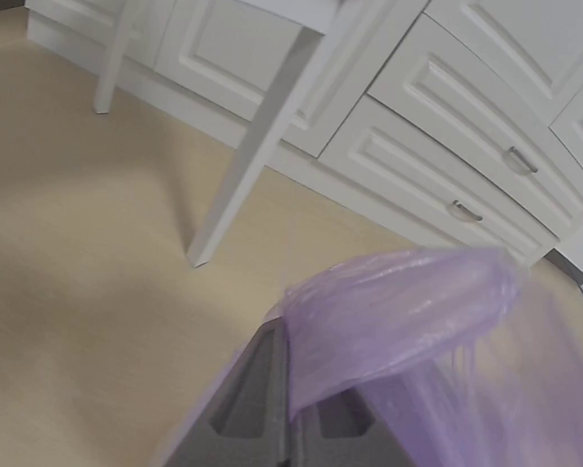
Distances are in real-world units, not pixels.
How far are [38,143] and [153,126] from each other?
9.14 inches

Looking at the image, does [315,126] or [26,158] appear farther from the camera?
[315,126]

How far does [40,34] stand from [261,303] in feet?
2.60

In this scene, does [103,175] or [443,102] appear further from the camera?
[443,102]

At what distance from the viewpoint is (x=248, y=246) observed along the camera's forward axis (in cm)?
49.4

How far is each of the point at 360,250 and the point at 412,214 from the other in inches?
7.31

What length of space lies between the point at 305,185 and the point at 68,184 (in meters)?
0.49

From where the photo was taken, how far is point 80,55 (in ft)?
1.62

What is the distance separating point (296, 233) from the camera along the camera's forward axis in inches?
22.55

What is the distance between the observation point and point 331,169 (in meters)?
0.64

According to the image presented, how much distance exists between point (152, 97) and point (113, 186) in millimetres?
270

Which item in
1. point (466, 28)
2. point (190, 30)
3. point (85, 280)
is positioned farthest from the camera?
point (190, 30)

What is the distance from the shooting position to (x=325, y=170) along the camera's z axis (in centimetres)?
64.6

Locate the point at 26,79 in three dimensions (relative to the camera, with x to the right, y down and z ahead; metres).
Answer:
(-0.552, -0.287, 0.411)

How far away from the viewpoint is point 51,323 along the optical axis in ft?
0.89

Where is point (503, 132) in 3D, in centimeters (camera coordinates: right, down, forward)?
(45.4, -19.6, 51.3)

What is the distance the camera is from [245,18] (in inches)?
16.70

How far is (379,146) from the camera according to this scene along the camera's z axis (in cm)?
58.3

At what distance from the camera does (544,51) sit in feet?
1.26

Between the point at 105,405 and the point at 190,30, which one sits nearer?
the point at 105,405

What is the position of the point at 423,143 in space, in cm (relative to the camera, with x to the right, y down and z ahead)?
(28.1, -18.1, 56.2)

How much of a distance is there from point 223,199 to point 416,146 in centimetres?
44.2

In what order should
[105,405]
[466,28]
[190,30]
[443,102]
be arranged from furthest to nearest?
1. [443,102]
2. [190,30]
3. [466,28]
4. [105,405]
